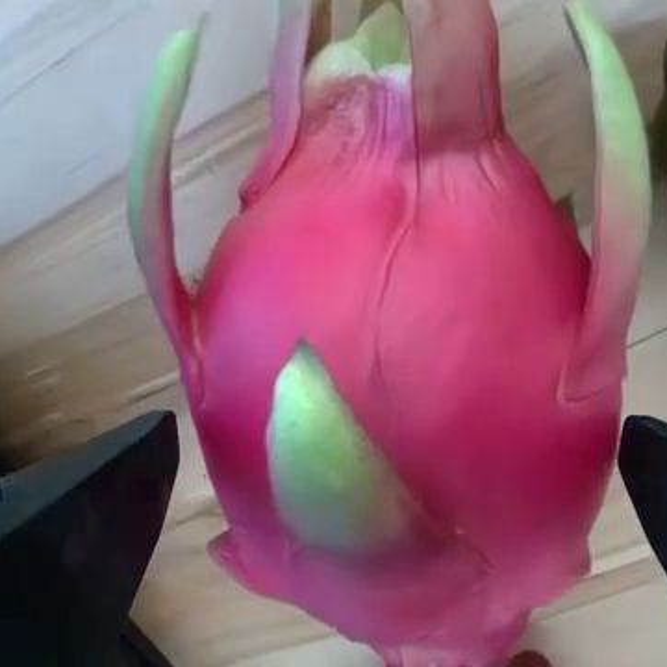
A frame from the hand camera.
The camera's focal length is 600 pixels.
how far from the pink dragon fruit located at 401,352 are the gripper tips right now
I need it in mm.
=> About 25 millimeters.
